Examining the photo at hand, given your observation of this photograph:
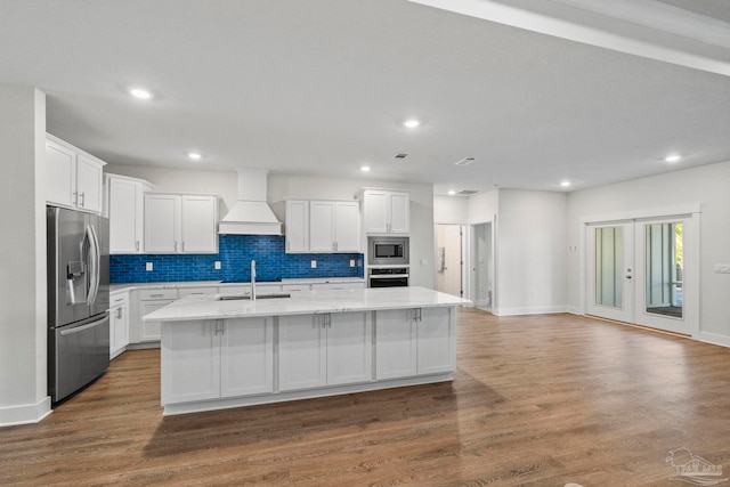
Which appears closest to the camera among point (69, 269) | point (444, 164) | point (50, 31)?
point (50, 31)

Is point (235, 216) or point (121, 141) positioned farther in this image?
point (235, 216)

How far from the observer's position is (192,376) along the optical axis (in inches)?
109

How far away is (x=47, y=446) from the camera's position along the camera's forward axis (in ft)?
7.66

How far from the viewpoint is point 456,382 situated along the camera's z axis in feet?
11.3

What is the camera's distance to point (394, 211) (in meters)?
5.78

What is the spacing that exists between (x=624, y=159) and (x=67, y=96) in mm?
6524

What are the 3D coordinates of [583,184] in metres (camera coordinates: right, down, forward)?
(4.30, -1.17, 6.52)

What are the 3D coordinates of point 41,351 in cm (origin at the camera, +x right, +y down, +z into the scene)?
(-267, 90, 274)

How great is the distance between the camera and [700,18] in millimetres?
2000

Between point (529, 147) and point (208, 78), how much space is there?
12.2 ft

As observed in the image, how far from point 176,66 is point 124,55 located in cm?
30

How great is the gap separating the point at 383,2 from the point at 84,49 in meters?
1.99

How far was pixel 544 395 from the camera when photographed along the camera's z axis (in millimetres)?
3127

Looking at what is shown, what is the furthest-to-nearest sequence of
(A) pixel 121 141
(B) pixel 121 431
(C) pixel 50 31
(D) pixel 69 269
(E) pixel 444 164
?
(E) pixel 444 164 → (A) pixel 121 141 → (D) pixel 69 269 → (B) pixel 121 431 → (C) pixel 50 31

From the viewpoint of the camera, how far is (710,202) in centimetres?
497

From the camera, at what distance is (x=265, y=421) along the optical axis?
2.68 metres

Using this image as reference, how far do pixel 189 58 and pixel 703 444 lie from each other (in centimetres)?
447

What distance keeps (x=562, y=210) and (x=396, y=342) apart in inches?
239

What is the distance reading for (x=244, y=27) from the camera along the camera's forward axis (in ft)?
6.43

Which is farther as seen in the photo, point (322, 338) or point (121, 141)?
point (121, 141)

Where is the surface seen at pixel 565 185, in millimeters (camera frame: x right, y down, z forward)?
(4009, -1165, 6629)

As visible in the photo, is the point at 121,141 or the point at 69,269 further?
the point at 121,141
